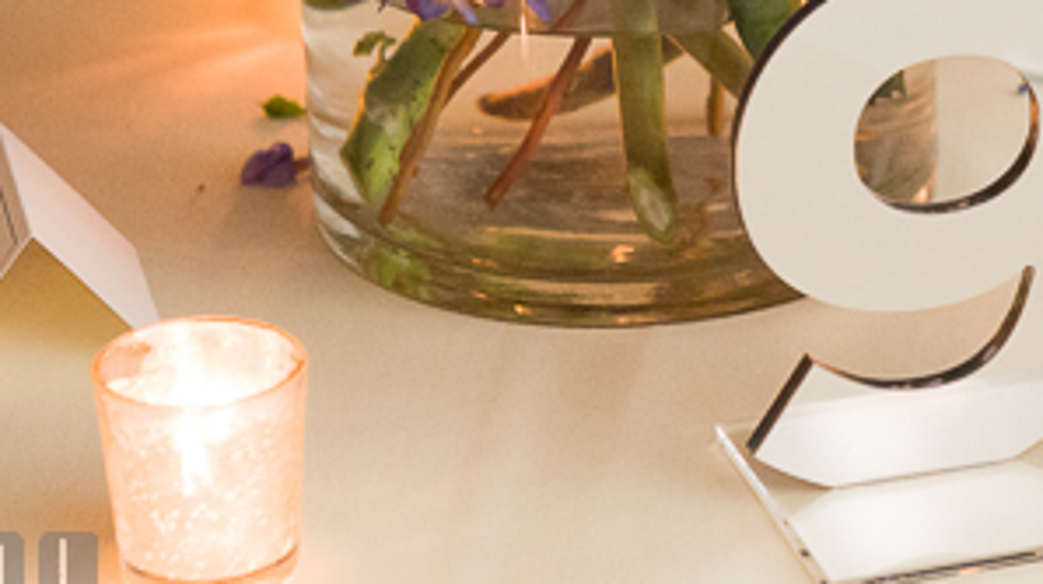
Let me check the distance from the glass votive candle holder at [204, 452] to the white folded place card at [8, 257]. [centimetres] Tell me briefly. Straight line: 12.3 cm.
